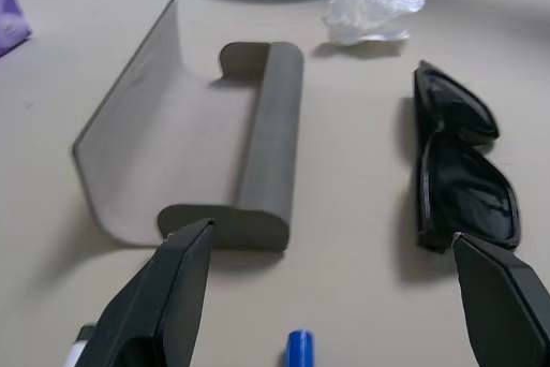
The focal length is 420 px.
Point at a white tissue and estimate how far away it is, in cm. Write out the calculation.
Pixel: (358, 18)
Edges: (331, 0), (409, 34)
Span in pixels = √((409 − 331)² + (34 − 0)²) = 85 px
Actual span ≈ 6.7 cm
Depth = focal length × actual span / span in pixels = 420 × 6.7 / 85 = 33.1 cm
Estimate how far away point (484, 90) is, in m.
0.288
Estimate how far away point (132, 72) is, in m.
0.208
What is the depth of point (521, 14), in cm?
37.0
